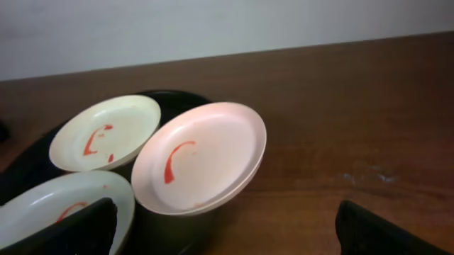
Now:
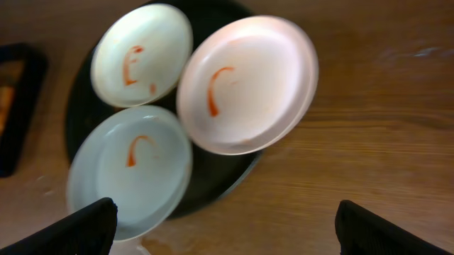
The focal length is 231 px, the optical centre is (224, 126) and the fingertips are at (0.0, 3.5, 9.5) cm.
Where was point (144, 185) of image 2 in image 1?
out of view
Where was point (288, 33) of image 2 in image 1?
[248, 116]
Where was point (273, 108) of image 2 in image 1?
[228, 174]
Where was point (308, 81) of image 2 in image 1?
[261, 150]
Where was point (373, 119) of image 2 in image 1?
[326, 189]
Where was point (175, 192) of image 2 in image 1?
out of view
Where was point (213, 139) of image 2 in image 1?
[163, 204]
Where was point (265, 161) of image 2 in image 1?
[219, 233]
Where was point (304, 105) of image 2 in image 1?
[255, 168]
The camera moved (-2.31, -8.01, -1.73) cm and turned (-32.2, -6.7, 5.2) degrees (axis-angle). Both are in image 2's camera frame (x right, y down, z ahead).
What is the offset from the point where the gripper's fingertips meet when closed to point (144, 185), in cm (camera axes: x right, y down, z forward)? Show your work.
In image 1: out of view, so can't triangulate
Depth by eye ≈ 31.4 cm
Right of the camera = (x - centre x) * depth / focal length = (144 - 224) * 31.4 / 231 = -10.9 cm
Down from the camera = (y - centre y) * depth / focal length = (185 - 126) * 31.4 / 231 = 8.0 cm
Offset = (right, down, depth) - fingertips = (-10.9, 8.0, 31.4) - (0.0, 3.5, 9.5) = (-10.9, 4.5, 21.9) cm
Between the fingers? no
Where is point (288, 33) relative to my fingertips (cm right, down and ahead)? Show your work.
In image 1: (248, 116)
Lens distortion: small
Without the rotation = (248, 116) rotated by (32.2, 6.7, -5.2) degrees = (277, -40)
Parallax in y = -40 - 33 = -73 px
Pixels from centre = -40 - 126 = -166 px
Depth = (focal length * move down - pixels from centre * move ahead) / parallax = (231 * (-8.01) - (-166) * (-1.73)) / (-73) = (-1850.31 - 287.18) / (-73) = -2137.49 / (-73) = 29.3 cm
Right of the camera = (x - centre x) * depth / focal length = (288 - 224) * 29.3 / 231 = 8.1 cm
Down from the camera = (y - centre y) * depth / focal length = (33 - 126) * 29.3 / 231 = -11.8 cm
Offset = (right, down, depth) - fingertips = (8.1, -11.8, 29.3) - (0.0, 3.5, 9.5) = (8.1, -15.3, 19.8) cm
Between the fingers? no
